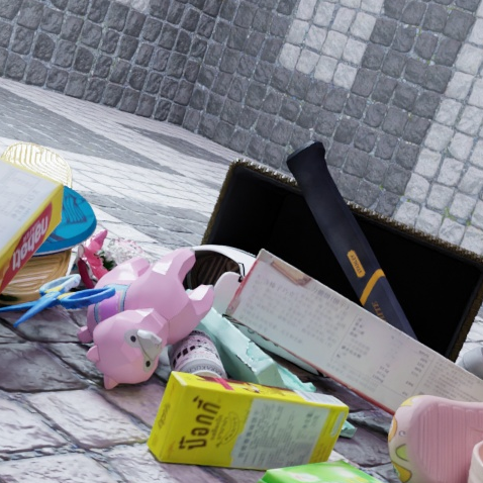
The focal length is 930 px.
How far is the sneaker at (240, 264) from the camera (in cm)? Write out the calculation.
Edges: (192, 267), (319, 373)
Real span across the line of sight ~ 17.5 cm
Span in pixels = sqrt((319 - 192)**2 + (373 - 267)**2) = 165 px
Depth = focal length * real span / span in pixels = 930 * 17.5 / 165 = 98.6 cm
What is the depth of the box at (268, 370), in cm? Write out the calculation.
Edges: (200, 321), (345, 437)
Real span across the line of sight ~ 17.5 cm
Span in pixels = sqrt((345 - 200)**2 + (437 - 321)**2) = 186 px
Depth = focal length * real span / span in pixels = 930 * 17.5 / 186 = 87.5 cm
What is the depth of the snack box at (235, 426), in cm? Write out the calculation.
Edges: (156, 415), (335, 443)
Real span across the line of sight ~ 13.4 cm
Span in pixels = sqrt((335 - 156)**2 + (443 - 415)**2) = 181 px
Depth = focal length * real span / span in pixels = 930 * 13.4 / 181 = 68.9 cm
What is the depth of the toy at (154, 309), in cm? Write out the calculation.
Edges: (86, 354), (213, 289)
Real span across the line of sight ~ 12.3 cm
Span in pixels = sqrt((213 - 86)**2 + (354 - 289)**2) = 143 px
Depth = focal length * real span / span in pixels = 930 * 12.3 / 143 = 80.0 cm
